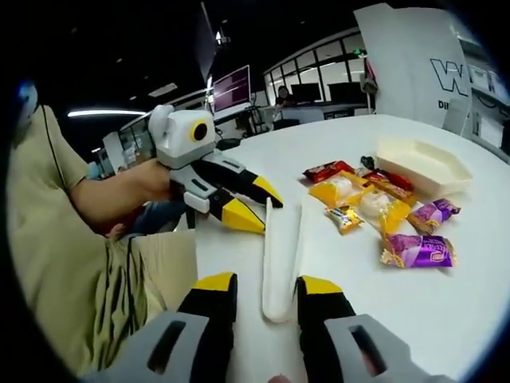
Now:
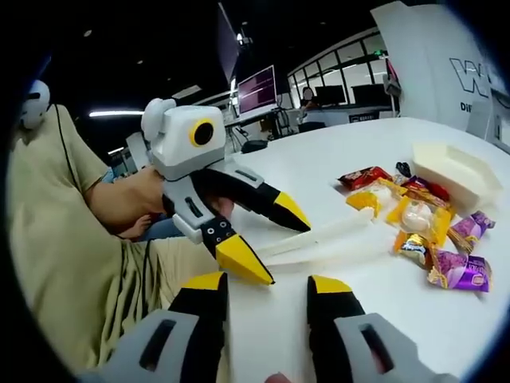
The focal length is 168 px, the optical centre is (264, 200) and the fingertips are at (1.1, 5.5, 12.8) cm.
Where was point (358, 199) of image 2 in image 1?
[319, 190]
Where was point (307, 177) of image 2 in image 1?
[276, 172]
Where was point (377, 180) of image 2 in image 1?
[339, 173]
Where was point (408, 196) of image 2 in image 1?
[369, 187]
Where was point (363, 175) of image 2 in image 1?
[326, 169]
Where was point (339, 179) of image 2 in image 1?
[303, 173]
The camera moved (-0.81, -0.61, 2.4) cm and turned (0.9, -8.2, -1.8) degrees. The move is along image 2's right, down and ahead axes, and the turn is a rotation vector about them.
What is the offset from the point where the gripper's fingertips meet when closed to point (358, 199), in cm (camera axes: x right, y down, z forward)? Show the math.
Same point in image 1: (319, 190)
Lens distortion: too large to triangulate
Estimated depth ≈ 17.9 cm
Right of the camera ≈ 11.1 cm
Down from the camera ≈ -0.1 cm
From the fingertips = (right, down, depth) − fingertips = (11.1, -0.1, 17.9) − (1.1, 5.5, 12.8) = (10.0, -5.6, 5.1) cm
Would closing now pinch that exact spot? no
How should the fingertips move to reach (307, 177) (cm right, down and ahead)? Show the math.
Same point in image 1: (276, 172)
Lens distortion: small
Without the rotation = (276, 172) rotated by (-0.9, 8.2, 1.8) degrees = (301, 175)
Shift in x = 301 − 307 = -6 px, too small to triangulate
Estimated depth ≈ 28.5 cm
Right of the camera ≈ 7.3 cm
Down from the camera ≈ -4.1 cm
From the fingertips = (right, down, depth) − fingertips = (7.3, -4.1, 28.5) − (1.1, 5.5, 12.8) = (6.2, -9.6, 15.7) cm
Would closing now pinch that exact spot? no
